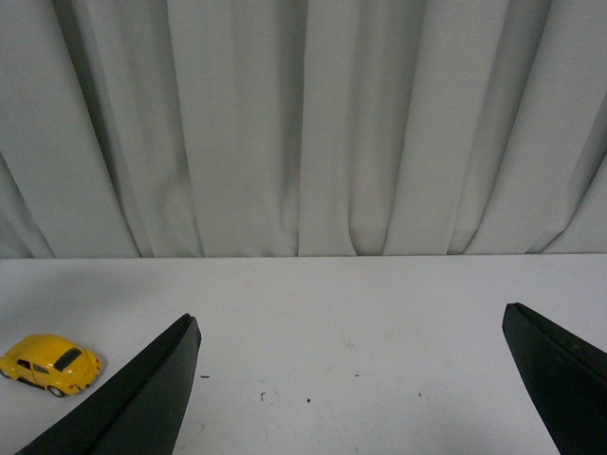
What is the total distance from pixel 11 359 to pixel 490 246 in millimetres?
603

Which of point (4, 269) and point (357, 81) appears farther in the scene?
point (4, 269)

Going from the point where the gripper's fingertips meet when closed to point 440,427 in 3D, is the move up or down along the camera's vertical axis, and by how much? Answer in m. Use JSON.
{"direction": "down", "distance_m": 0.155}

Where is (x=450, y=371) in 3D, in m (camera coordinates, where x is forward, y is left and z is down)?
(0.392, -0.154, 0.145)

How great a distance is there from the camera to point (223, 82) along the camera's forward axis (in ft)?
1.31

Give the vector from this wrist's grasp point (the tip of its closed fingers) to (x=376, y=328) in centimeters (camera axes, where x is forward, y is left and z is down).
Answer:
(34.6, -7.7, 9.2)

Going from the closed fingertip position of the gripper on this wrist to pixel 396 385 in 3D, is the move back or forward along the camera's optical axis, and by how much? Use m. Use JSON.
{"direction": "forward", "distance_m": 0.278}

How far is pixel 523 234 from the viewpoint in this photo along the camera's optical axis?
53.2 centimetres

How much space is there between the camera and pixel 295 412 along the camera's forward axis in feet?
1.16

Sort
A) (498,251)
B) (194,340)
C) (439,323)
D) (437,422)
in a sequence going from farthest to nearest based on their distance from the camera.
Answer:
1. (498,251)
2. (439,323)
3. (437,422)
4. (194,340)

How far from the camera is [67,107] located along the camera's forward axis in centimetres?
43.0

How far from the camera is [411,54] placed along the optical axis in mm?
401

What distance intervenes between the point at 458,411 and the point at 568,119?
33.6 cm

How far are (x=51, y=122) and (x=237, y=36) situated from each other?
0.25 meters

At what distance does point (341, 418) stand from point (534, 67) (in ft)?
1.34

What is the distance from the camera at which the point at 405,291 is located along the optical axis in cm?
50.2

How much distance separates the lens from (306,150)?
0.44 meters

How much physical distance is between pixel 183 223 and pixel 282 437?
0.32 meters

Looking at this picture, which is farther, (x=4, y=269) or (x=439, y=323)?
(x=4, y=269)

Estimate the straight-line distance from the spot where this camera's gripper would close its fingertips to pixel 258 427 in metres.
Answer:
0.29

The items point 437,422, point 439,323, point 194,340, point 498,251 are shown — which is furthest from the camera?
point 498,251

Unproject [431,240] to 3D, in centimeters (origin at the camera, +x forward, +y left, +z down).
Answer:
(54.3, -18.3, 1.2)

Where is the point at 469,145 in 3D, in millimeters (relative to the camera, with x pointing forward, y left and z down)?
(437, -192, -101)

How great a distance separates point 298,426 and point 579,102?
44.2 cm

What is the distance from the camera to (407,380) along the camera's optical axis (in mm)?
383

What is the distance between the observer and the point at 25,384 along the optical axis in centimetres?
38.5
